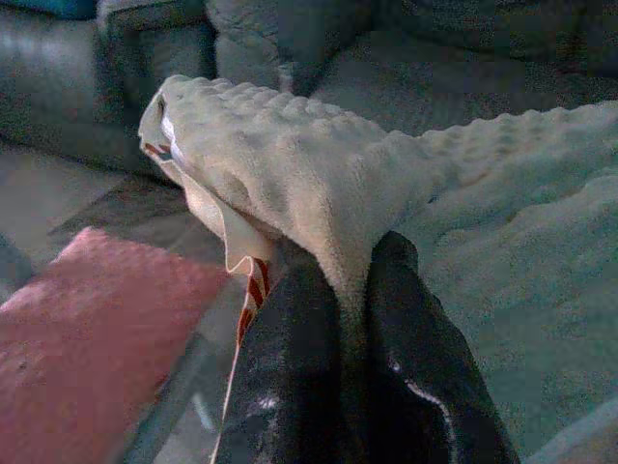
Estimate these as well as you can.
Operator: I'd like the distance from the camera to the surface at (475, 188). (in inches) Format: JSON
Robot: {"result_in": 4.9}
Operator: For this image, determine the depth of the surface at (547, 364). (in inches) Format: JSON
Robot: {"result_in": 3.6}
Operator: The surface at (535, 396) closer than the surface at (61, 325)? Format: JSON
Robot: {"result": true}
Operator: What distance is the surface at (185, 390) from the camera at? (in inches) Format: JSON
Robot: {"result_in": 19.7}
Operator: Estimate the distance from the camera to the surface at (224, 128). (in inches) Format: JSON
Robot: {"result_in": 5.0}
Operator: camera to the surface at (230, 95) distance pls
(in inches) Format: JSON
Robot: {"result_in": 6.7}
